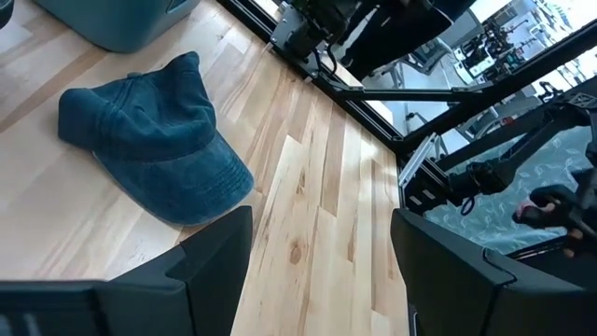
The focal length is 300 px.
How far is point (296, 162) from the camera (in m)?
0.514
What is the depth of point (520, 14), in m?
3.929
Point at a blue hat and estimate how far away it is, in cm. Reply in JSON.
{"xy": [140, 119], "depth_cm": 30.1}
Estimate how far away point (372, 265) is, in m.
0.519
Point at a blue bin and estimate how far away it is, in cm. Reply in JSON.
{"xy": [121, 24], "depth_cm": 34.1}
